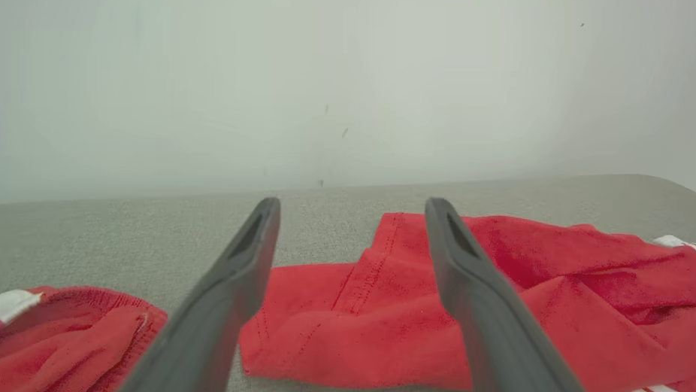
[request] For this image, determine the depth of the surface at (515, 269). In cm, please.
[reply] 26.9cm
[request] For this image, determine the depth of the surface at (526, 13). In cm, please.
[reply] 52.9cm
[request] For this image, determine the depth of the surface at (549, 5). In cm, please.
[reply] 53.1cm
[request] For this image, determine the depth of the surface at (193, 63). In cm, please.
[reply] 43.7cm
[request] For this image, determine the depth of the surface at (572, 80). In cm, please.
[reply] 62.5cm
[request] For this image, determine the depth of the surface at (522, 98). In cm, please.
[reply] 61.2cm
